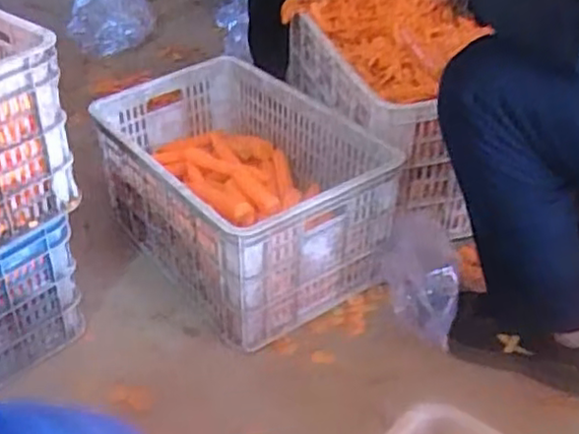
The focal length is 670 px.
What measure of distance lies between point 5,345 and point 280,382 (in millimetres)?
448

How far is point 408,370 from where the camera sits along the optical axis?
1.125 meters

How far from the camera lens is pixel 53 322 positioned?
1.085 m

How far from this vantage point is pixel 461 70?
926mm

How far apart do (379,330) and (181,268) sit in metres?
0.362

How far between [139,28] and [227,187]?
3.287 ft

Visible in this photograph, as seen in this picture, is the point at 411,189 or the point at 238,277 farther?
the point at 411,189

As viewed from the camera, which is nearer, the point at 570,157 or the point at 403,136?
the point at 570,157

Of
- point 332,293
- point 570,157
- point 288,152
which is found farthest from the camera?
point 288,152

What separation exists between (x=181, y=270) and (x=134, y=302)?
10.6 cm

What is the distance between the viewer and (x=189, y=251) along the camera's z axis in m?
1.145

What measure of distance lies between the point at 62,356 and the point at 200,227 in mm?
335

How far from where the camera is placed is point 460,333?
112.6 cm

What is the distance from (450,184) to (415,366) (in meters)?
0.356

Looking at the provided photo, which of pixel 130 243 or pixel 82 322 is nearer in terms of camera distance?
pixel 82 322

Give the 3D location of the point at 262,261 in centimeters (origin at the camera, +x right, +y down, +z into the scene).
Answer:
(-4.5, 6.8, 104.0)

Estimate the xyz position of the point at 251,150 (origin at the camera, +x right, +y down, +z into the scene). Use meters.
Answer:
(-0.081, -0.137, 1.373)

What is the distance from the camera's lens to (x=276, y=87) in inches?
54.33

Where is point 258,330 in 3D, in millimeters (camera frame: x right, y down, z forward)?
(-56, 189, 1130)

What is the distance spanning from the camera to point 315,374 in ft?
3.682

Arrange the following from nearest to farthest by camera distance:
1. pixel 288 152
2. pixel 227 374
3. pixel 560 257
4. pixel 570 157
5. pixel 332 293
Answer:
pixel 570 157 < pixel 560 257 < pixel 227 374 < pixel 332 293 < pixel 288 152

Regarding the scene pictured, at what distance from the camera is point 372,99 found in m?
1.229

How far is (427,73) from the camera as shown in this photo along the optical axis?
124.3cm
